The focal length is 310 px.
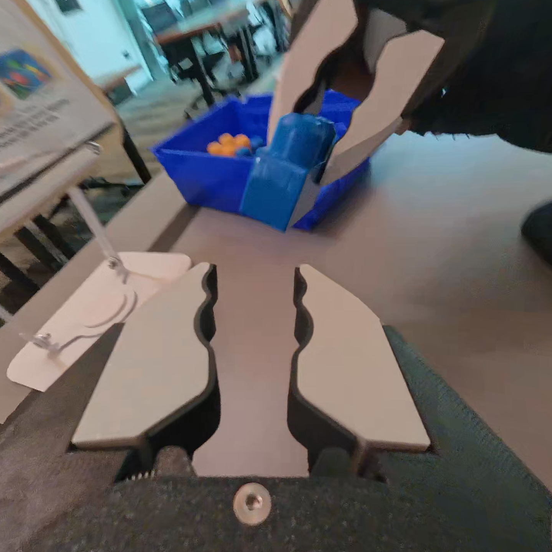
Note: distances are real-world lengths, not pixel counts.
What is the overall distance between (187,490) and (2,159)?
0.350 m

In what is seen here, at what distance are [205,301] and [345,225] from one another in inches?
13.41

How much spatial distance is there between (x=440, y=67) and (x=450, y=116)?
9.6cm

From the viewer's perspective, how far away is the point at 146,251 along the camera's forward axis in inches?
18.83

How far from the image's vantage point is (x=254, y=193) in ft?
0.596

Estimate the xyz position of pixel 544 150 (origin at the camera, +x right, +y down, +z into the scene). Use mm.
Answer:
(216, -101, 271)

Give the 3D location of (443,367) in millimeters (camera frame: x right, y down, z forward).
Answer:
(133, 75, 255)

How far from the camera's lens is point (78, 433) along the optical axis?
5.8 centimetres

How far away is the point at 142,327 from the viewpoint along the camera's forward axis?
0.087 meters

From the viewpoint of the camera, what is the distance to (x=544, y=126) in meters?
0.252

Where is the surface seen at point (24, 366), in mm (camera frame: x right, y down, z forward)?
(-303, 109, 349)

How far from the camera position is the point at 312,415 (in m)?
0.068

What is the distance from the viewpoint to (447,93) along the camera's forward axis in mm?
247

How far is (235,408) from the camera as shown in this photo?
0.867ft

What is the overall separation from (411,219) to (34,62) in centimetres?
43.7

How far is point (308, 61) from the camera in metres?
0.192

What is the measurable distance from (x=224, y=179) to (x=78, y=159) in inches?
7.12
